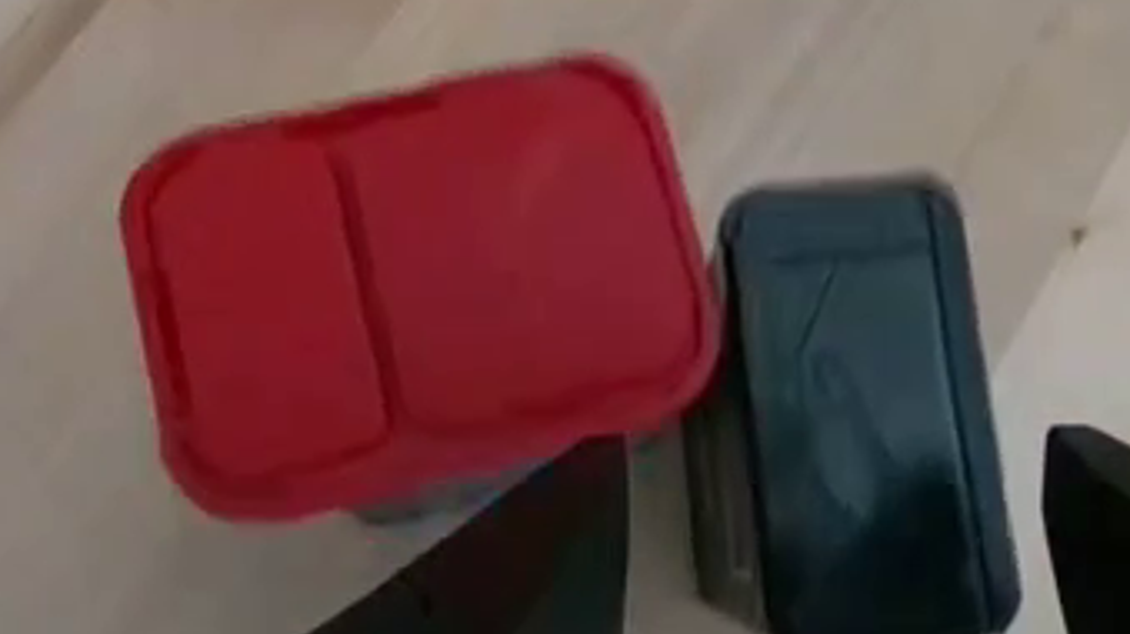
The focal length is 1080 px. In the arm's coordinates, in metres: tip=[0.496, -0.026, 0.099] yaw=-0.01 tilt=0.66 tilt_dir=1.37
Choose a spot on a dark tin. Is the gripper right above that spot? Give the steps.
Dark tin: at (851, 408)
Where the gripper would land: (786, 491)
Error right in the image ≈ 0.008 m
Error up in the image ≈ 0.010 m
Image right, in the arm's axes = (cos(yaw), sin(yaw)) = (cos(-0.01), sin(-0.01)) = (1.000, -0.010)
Image up, in the arm's axes = (-sin(yaw), cos(yaw)) = (0.010, 1.000)
Move = error right × image right + error up × image up = 0.008 × (1.000, -0.010) + 0.010 × (0.010, 1.000) = (0.008, 0.010) m
Goal = tip + move = (0.496, -0.026) + (0.008, 0.010) = (0.504, -0.016) m
Distance to move = √(0.008² + 0.010²) = 0.013 m
Lined up (within 0.02 m)? 0.013 < 0.02, so yes
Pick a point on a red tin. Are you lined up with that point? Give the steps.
Red tin: at (421, 285)
Where the gripper would land: (786, 491)
Error right in the image ≈ -0.043 m
Error up in the image ≈ 0.023 m
Image right, in the arm's axes = (cos(yaw), sin(yaw)) = (cos(-0.01), sin(-0.01)) = (1.000, -0.010)
Image up, in the arm's axes = (-sin(yaw), cos(yaw)) = (0.010, 1.000)
Move = error right × image right + error up × image up = -0.043 × (1.000, -0.010) + 0.023 × (0.010, 1.000) = (-0.043, 0.023) m
Goal = tip + move = (0.496, -0.026) + (-0.043, 0.023) = (0.453, -0.003) m
Distance to move = √((-0.043)² + 0.023²) = 0.049 m
Lined up (within 0.02 m)? 0.049 ≥ 0.02, so no
